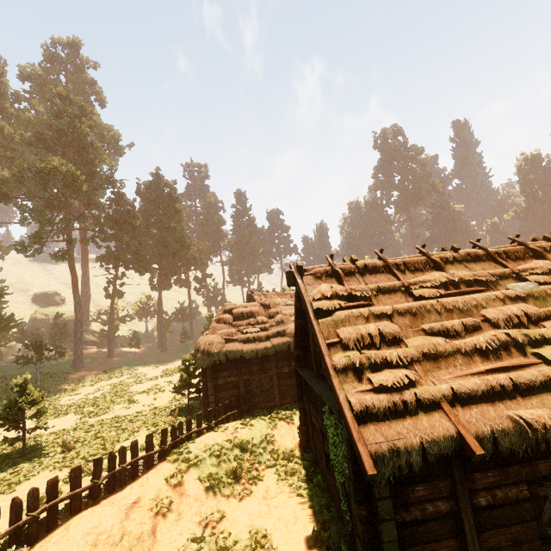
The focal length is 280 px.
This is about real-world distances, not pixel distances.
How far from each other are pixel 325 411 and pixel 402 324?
11.4 feet

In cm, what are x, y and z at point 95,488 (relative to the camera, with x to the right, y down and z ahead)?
(-557, 662, 855)

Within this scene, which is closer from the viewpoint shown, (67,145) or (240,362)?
(240,362)

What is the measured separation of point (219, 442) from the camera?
11.6m

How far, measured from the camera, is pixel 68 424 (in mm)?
16312

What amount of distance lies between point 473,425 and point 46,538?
10.8 meters

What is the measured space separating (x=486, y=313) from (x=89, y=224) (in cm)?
5588

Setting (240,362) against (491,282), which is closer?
(491,282)

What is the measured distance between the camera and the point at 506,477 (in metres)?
5.75

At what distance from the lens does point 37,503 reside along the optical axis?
7223 millimetres

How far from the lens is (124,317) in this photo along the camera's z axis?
54.6m

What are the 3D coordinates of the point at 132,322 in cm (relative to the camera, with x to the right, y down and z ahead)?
(-3353, 1097, 6444)

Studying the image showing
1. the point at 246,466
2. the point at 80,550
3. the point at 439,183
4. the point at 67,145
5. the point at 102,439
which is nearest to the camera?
the point at 80,550

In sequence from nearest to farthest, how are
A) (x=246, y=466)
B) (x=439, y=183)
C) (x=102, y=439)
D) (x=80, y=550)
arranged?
(x=80, y=550)
(x=246, y=466)
(x=102, y=439)
(x=439, y=183)

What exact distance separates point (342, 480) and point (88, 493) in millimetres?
8095

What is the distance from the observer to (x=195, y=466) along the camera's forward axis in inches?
408

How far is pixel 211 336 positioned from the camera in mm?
16203

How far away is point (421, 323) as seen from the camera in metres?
7.90

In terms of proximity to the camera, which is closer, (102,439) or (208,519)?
(208,519)

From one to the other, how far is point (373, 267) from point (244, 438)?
9391 millimetres

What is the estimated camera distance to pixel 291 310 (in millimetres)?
27281

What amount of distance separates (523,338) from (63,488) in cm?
1492

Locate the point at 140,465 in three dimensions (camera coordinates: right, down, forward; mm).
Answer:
(-5066, 7138, 10359)
